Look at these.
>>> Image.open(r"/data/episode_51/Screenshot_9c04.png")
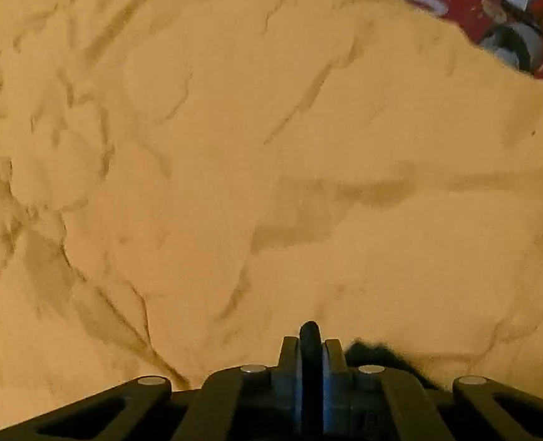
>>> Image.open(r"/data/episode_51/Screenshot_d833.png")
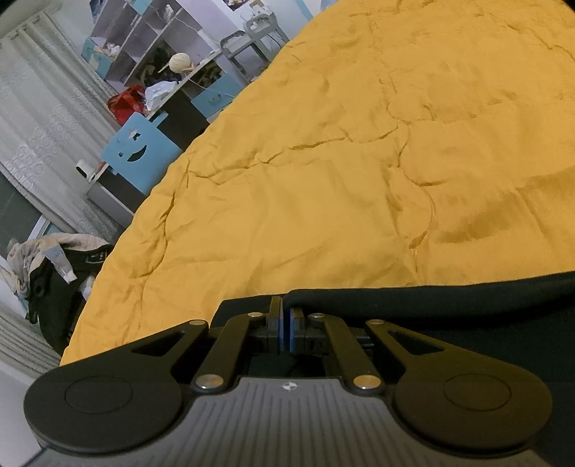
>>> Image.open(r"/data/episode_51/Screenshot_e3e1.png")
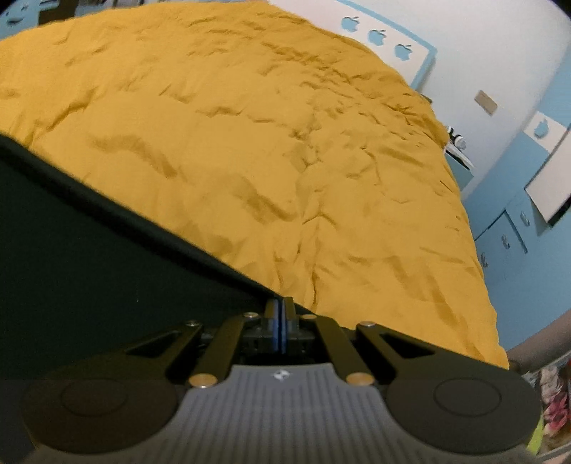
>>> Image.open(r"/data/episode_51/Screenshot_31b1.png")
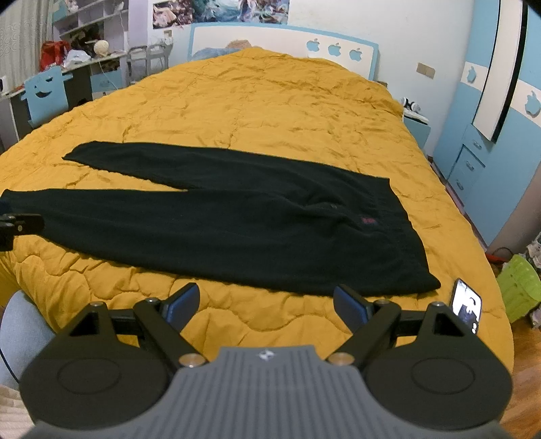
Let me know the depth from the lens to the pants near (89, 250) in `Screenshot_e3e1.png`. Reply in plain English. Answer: The camera's distance to the pants near (89, 250) in `Screenshot_e3e1.png` comes out to 14.4cm.
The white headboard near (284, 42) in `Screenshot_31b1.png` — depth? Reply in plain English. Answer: The z-distance from the camera to the white headboard near (284, 42) in `Screenshot_31b1.png` is 167.8cm.
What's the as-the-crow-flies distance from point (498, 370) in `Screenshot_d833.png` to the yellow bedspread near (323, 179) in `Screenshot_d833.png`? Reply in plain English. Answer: The distance from point (498, 370) in `Screenshot_d833.png` to the yellow bedspread near (323, 179) in `Screenshot_d833.png` is 24.3cm.
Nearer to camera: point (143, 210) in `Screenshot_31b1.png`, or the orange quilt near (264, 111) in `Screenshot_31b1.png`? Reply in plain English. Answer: Of the orange quilt near (264, 111) in `Screenshot_31b1.png` and point (143, 210) in `Screenshot_31b1.png`, the one nearer the lens is point (143, 210) in `Screenshot_31b1.png`.
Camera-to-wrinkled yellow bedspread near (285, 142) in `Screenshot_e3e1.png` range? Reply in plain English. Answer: The image puts the wrinkled yellow bedspread near (285, 142) in `Screenshot_e3e1.png` at a depth of 33.0cm.
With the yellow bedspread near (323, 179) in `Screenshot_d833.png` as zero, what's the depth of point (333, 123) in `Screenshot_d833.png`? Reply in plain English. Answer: From the viewpoint, point (333, 123) in `Screenshot_d833.png` is farther than the yellow bedspread near (323, 179) in `Screenshot_d833.png` by approximately 6.1cm.
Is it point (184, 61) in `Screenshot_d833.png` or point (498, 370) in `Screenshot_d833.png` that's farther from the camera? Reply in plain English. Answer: For point (184, 61) in `Screenshot_d833.png` versus point (498, 370) in `Screenshot_d833.png`, the deeper object is point (184, 61) in `Screenshot_d833.png`.
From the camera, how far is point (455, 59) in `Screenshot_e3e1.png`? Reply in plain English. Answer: Along the camera's viewing axis, point (455, 59) in `Screenshot_e3e1.png` is 113.6cm out.
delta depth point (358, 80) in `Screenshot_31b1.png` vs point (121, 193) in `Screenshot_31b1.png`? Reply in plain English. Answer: The distance from the camera to point (358, 80) in `Screenshot_31b1.png` minus the distance to point (121, 193) in `Screenshot_31b1.png` comes out to 94.8cm.
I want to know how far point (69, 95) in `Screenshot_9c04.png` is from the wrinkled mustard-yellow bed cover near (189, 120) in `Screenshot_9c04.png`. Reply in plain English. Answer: The actual distance between point (69, 95) in `Screenshot_9c04.png` and the wrinkled mustard-yellow bed cover near (189, 120) in `Screenshot_9c04.png` is close to 17.2cm.
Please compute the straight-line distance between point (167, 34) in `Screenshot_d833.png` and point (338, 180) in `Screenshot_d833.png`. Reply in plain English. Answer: The 3D distance between point (167, 34) in `Screenshot_d833.png` and point (338, 180) in `Screenshot_d833.png` comes to 212.3cm.
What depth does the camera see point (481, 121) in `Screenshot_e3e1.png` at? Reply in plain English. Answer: The scene depth at point (481, 121) in `Screenshot_e3e1.png` is 132.8cm.
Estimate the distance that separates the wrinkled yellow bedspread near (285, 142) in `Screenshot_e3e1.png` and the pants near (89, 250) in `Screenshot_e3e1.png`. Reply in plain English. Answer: The actual distance between the wrinkled yellow bedspread near (285, 142) in `Screenshot_e3e1.png` and the pants near (89, 250) in `Screenshot_e3e1.png` is close to 26.5cm.
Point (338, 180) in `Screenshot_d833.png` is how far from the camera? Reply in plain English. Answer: The scene depth at point (338, 180) in `Screenshot_d833.png` is 25.6cm.
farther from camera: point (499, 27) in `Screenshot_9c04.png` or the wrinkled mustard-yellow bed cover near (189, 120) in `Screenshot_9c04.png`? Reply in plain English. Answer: Seen from the camera, of point (499, 27) in `Screenshot_9c04.png` and the wrinkled mustard-yellow bed cover near (189, 120) in `Screenshot_9c04.png` the further one is point (499, 27) in `Screenshot_9c04.png`.
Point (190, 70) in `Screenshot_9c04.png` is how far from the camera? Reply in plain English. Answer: Seen from the camera, point (190, 70) in `Screenshot_9c04.png` lies at a depth of 42.6cm.
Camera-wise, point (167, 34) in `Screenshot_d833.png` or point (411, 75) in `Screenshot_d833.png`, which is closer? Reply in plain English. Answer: In the depth comparison of point (167, 34) in `Screenshot_d833.png` and point (411, 75) in `Screenshot_d833.png`, the closer one is point (411, 75) in `Screenshot_d833.png`.
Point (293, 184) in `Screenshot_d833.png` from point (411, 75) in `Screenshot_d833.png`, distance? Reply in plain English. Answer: The actual distance between point (293, 184) in `Screenshot_d833.png` and point (411, 75) in `Screenshot_d833.png` is close to 26.8cm.
